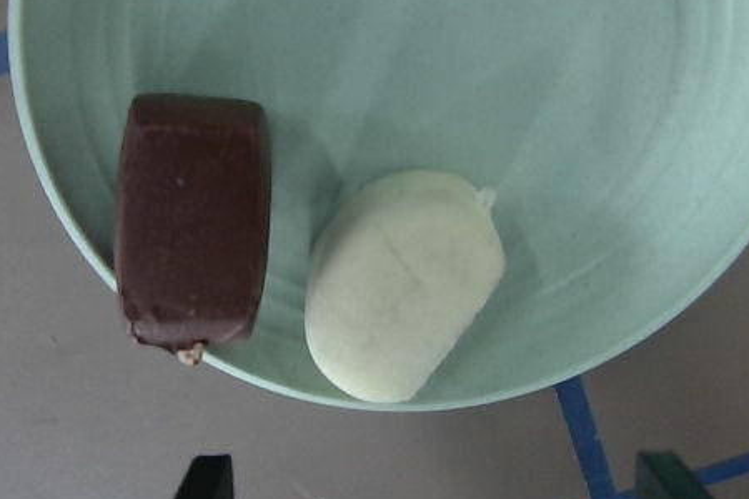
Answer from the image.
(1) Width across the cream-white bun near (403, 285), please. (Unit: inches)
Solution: Best guess: 1.9 inches.
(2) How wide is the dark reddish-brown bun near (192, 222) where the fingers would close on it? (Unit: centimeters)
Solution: Maybe 3.5 centimeters.
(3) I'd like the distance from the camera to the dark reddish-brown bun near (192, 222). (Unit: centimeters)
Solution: 18.2 centimeters or so.
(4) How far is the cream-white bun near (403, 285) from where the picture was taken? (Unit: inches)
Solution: Around 7.8 inches.
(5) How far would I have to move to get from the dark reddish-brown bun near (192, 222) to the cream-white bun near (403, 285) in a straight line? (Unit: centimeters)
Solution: approx 5.6 centimeters
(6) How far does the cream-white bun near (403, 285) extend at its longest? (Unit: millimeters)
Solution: About 68 millimeters, I think.
